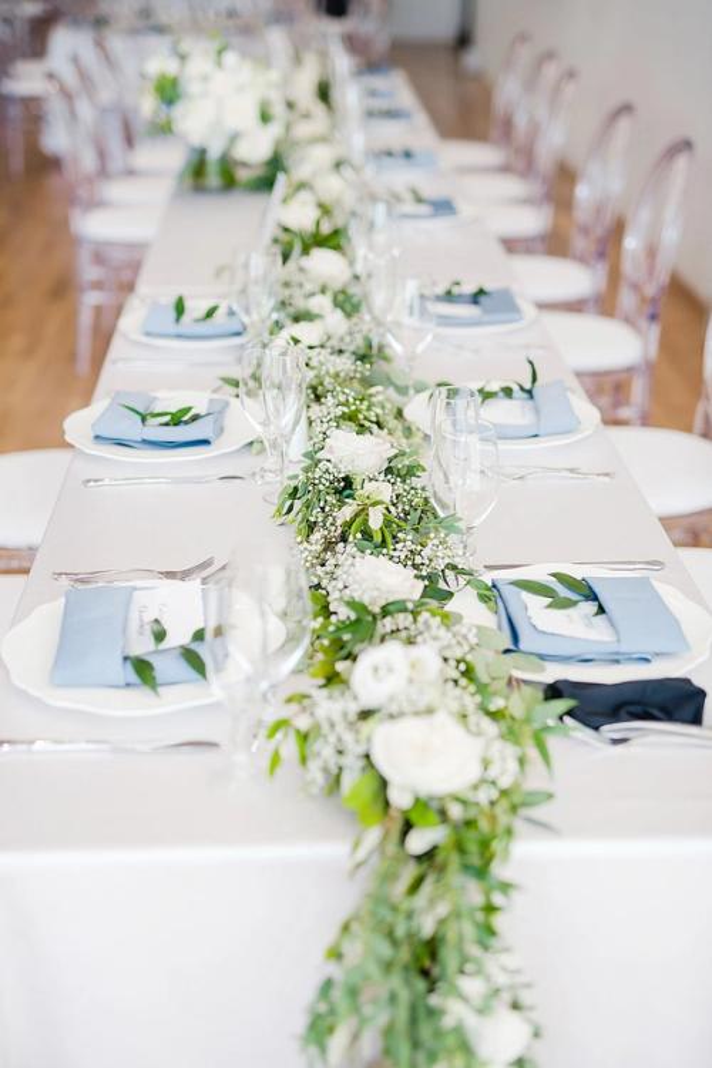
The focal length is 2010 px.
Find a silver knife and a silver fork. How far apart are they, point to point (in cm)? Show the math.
Silver knife: pixel (593, 564), depth ≈ 234.1 cm
Silver fork: pixel (131, 574), depth ≈ 230.8 cm
Gap across the image ≈ 53.5 cm
Depth gap = 234.1 - 230.8 = 3.3 cm
Total distance = sqrt(gap across the image^2 + depth gap^2) = sqrt(53.5^2 + 3.3^2) = 53.6 cm
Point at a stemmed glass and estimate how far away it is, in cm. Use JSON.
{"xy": [255, 638], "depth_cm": 193.5}
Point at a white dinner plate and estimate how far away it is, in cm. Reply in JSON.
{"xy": [516, 443], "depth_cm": 266.8}
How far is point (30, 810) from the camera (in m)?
1.94
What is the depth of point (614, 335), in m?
4.00
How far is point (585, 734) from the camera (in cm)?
202.2
